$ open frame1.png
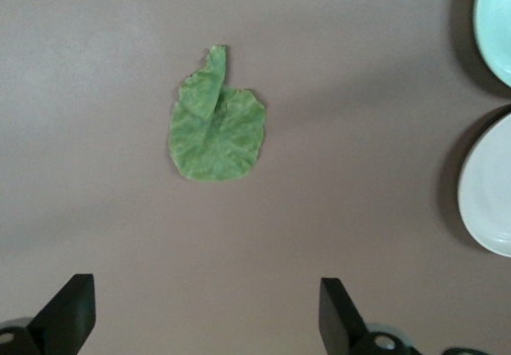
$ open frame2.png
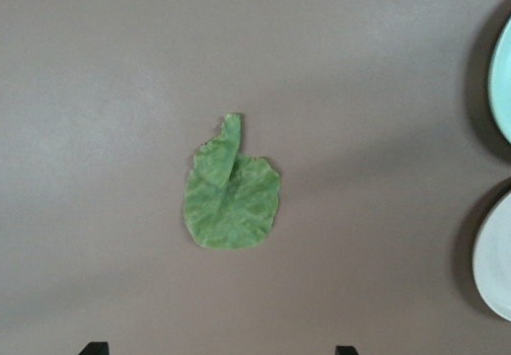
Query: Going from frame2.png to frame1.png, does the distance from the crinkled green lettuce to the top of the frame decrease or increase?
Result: Decrease
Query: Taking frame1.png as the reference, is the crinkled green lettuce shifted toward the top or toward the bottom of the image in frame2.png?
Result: Toward the bottom
